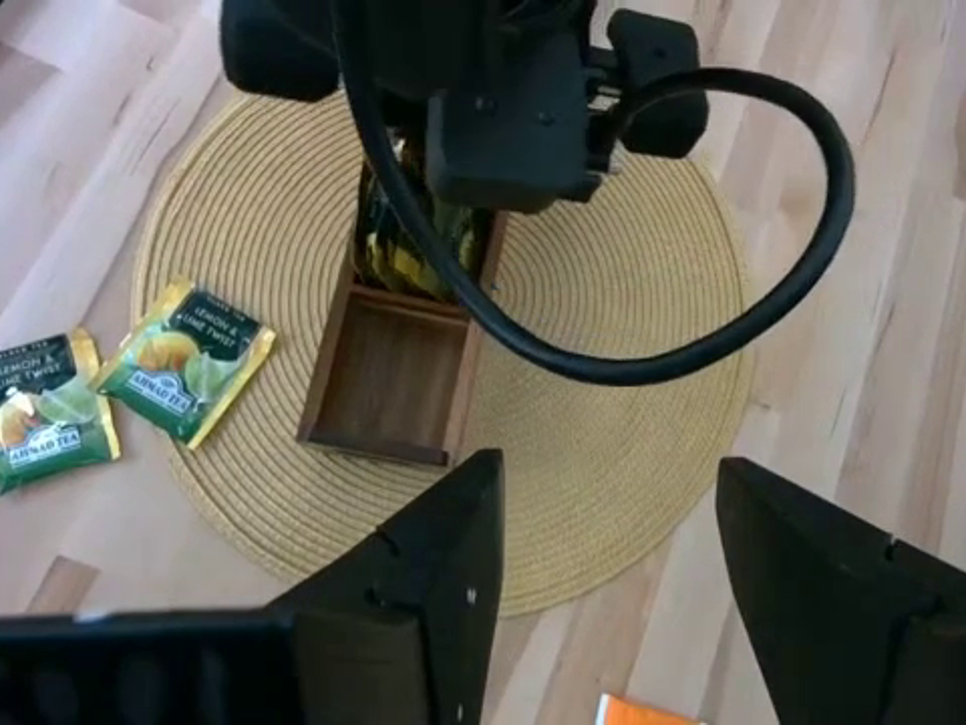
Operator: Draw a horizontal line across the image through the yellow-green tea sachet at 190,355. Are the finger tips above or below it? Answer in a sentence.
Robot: In the image, the finger tips are below the yellow-green tea sachet at 190,355.
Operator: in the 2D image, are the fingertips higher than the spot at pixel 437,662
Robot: Yes.
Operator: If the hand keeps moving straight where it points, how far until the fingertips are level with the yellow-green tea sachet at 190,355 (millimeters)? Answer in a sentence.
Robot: Looking down the gripper's axis, the fingertips are behind the yellow-green tea sachet at 190,355 by 240 millimetres.
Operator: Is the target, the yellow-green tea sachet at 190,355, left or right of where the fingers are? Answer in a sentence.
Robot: With the gripper as reference, the yellow-green tea sachet at 190,355 sits to the left.
